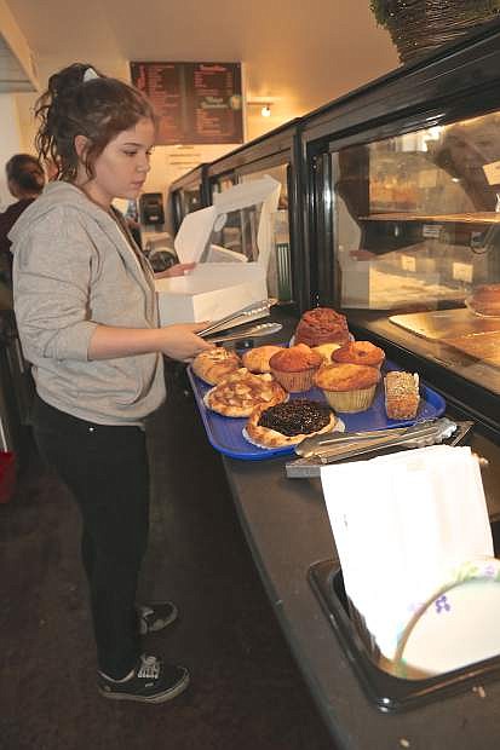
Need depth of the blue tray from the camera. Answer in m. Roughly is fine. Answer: about 1.13 m
